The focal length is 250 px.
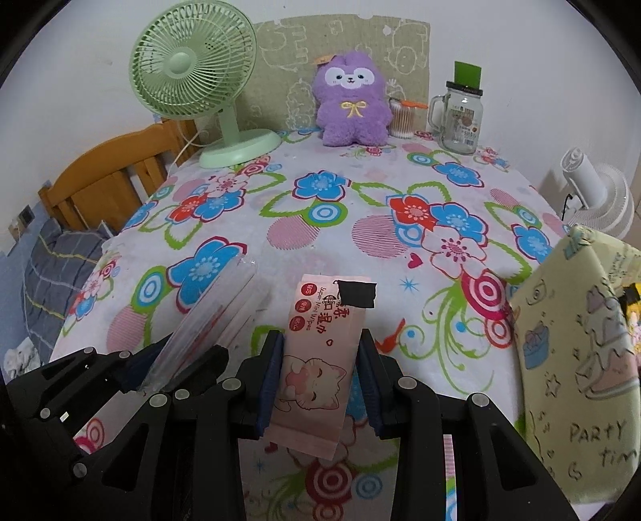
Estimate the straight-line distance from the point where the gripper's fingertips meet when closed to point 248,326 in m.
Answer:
0.073

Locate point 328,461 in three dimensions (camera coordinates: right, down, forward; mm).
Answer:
(6, 108, 113)

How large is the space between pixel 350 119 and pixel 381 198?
0.650ft

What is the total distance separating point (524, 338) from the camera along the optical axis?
12.6 cm

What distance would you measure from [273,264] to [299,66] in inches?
18.44

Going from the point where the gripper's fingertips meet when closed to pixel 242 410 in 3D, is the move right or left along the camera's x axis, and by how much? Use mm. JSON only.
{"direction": "left", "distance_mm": 26}

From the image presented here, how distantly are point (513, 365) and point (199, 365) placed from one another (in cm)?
20.9

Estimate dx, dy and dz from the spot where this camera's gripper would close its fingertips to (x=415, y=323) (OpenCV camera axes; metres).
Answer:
(0.070, -0.001, 0.039)

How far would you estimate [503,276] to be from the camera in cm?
18.5

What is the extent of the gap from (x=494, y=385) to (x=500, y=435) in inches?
4.23

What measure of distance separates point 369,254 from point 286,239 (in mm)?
83

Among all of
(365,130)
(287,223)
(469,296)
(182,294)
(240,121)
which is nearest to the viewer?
(469,296)

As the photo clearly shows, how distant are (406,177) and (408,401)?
0.312 meters

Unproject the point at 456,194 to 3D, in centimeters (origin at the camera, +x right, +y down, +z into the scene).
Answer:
(18.3, -10.5, 27.7)

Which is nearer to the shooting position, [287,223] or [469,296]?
[469,296]

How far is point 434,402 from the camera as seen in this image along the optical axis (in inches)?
2.57

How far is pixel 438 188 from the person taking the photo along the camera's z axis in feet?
0.947

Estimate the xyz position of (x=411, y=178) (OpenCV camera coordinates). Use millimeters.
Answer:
(129, -132, 307)

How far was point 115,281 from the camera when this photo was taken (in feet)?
0.742

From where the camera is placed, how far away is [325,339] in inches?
4.42

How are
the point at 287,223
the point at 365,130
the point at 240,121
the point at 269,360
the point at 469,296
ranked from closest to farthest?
the point at 269,360 → the point at 469,296 → the point at 287,223 → the point at 365,130 → the point at 240,121

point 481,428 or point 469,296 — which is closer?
point 481,428

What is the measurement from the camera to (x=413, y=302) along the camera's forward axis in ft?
0.589

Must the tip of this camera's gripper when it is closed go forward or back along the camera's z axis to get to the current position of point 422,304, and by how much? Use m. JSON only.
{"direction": "forward", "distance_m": 0.048}

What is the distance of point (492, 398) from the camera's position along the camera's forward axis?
12.1cm

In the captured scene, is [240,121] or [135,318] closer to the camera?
[135,318]

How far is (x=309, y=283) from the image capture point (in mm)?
136
